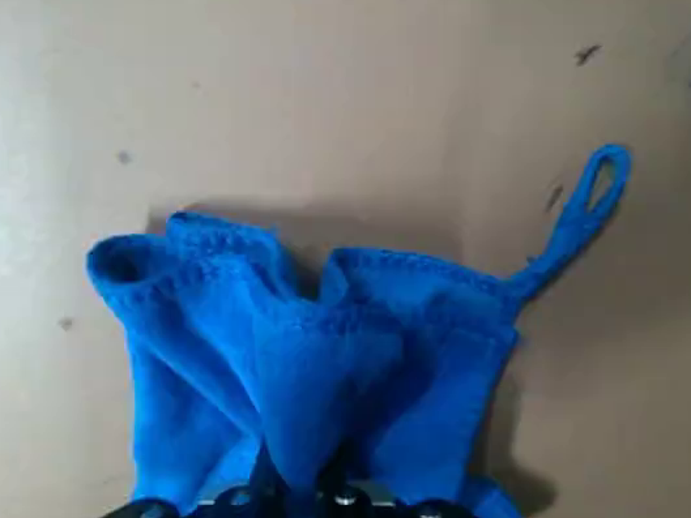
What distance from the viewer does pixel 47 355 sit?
0.15 metres

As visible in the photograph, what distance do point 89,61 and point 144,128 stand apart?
0.065 feet

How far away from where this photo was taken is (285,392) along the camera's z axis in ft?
0.40

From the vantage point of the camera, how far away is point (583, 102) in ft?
0.43

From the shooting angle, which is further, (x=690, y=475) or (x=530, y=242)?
(x=690, y=475)

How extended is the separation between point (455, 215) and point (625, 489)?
124 mm

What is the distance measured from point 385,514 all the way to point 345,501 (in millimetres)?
10

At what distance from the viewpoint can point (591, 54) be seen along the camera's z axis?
0.13 metres

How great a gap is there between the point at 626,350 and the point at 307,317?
10.7cm

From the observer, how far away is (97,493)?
17.5 centimetres

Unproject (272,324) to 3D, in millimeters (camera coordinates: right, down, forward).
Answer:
(-17, 15, 118)

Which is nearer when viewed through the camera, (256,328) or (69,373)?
(256,328)

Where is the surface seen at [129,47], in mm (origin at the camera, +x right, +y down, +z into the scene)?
(-53, -52, 125)

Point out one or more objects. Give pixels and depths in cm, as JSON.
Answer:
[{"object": "cloth", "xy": [308, 368], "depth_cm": 12.0}]

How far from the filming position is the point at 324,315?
0.384 ft

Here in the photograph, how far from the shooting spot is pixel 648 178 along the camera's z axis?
14.0cm

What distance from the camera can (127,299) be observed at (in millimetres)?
121

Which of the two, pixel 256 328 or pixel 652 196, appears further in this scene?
pixel 652 196
